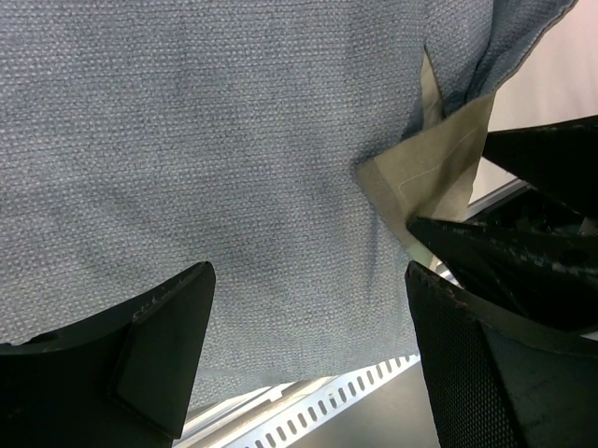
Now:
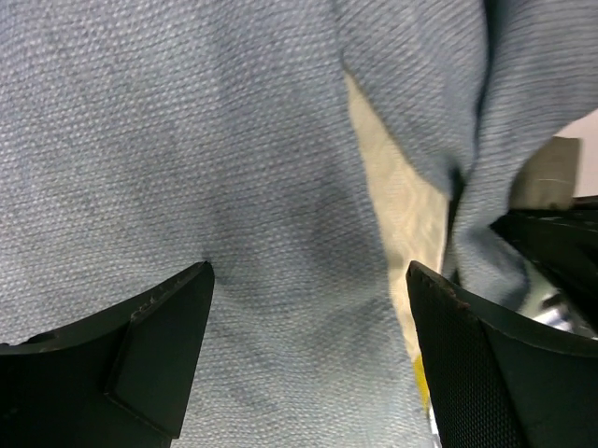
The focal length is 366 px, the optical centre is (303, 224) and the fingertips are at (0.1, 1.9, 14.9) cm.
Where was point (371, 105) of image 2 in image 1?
[434, 75]
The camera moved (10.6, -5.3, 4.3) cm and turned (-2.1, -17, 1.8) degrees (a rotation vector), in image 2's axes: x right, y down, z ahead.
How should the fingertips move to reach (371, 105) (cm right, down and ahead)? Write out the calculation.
Same point in image 1: (434, 75)
Lens distortion: small
Without the rotation = (434, 75) rotated by (2.1, 17, -1.8) degrees = (573, 25)
Parallax in x = 573 − 371 = 202 px
Pixels from centre = 573 − 303 = 270 px
Depth = (focal length × move right − pixels from centre × move ahead) ÷ parallax = (366 × 10.6 − 270 × 4.3) ÷ 202 = (3879.6 − 1161) ÷ 202 = 2718.6 ÷ 202 = 13.5 cm
Right of the camera = (x − centre x) × depth ÷ focal length = (371 − 303) × 13.5 ÷ 366 = 2.5 cm
Down from the camera = (y − centre y) × depth ÷ focal length = (105 − 224) × 13.5 ÷ 366 = -4.4 cm
From the fingertips = (right, down, depth) − fingertips = (2.5, -4.4, 13.5) − (0.1, 1.9, 14.9) = (2.4, -6.3, -1.4) cm
Is that point where the fingertips would close? no
